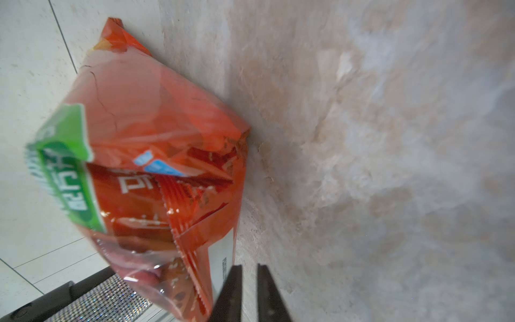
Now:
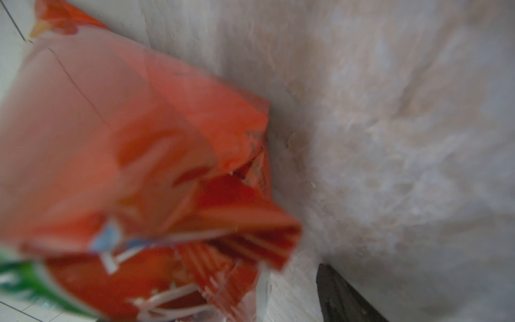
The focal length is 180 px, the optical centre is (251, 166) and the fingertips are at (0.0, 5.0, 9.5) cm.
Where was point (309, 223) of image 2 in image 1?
[269, 208]
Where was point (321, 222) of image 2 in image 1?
[276, 207]
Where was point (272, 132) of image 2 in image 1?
[250, 140]
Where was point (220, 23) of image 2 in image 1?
[222, 60]
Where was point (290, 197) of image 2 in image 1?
[258, 187]
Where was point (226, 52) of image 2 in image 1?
[224, 79]
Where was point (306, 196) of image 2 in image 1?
[268, 187]
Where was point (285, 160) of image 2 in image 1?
[256, 160]
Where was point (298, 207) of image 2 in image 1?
[263, 195]
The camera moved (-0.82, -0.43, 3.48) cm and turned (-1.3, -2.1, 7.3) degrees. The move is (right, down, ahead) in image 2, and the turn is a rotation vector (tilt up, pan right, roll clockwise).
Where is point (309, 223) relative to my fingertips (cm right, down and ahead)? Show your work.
In image 1: (269, 208)
Lens distortion: small
With the camera's turn undone = (269, 208) rotated by (1.3, 2.1, -7.3) degrees = (281, 201)
Disparity in x = 281 - 309 = -28 px
Pixels from centre = 281 - 251 = 30 px
Depth = (focal length * move right - pixels from centre * move ahead) / disparity = (180 * (-0.82) - 30 * 3.48) / (-28) = (-147.6 - 104.4) / (-28) = -252 / (-28) = 9.0 cm
Right of the camera = (x - centre x) * depth / focal length = (309 - 251) * 9.0 / 180 = 2.9 cm
Down from the camera = (y - centre y) * depth / focal length = (223 - 166) * 9.0 / 180 = 2.9 cm
Offset = (right, down, depth) - fingertips = (2.9, 2.9, 9.0) - (0.0, 5.0, 9.5) = (2.9, -2.1, -0.5) cm
Between the fingers? no
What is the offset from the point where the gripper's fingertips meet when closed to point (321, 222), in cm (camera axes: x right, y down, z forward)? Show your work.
In image 1: (276, 207)
Lens distortion: small
With the camera's turn undone = (276, 207) rotated by (1.3, 2.1, -7.3) degrees = (287, 199)
Disparity in x = 287 - 321 = -34 px
Pixels from centre = 287 - 251 = 36 px
Depth = (focal length * move right - pixels from centre * move ahead) / disparity = (180 * (-0.82) - 36 * 3.48) / (-34) = (-147.6 - 125.28) / (-34) = -272.88 / (-34) = 8.0 cm
Right of the camera ~ 3.1 cm
Down from the camera ~ 2.3 cm
Offset = (right, down, depth) - fingertips = (3.1, 2.3, 8.0) - (0.0, 5.0, 9.5) = (3.1, -2.7, -1.5) cm
Between the fingers? no
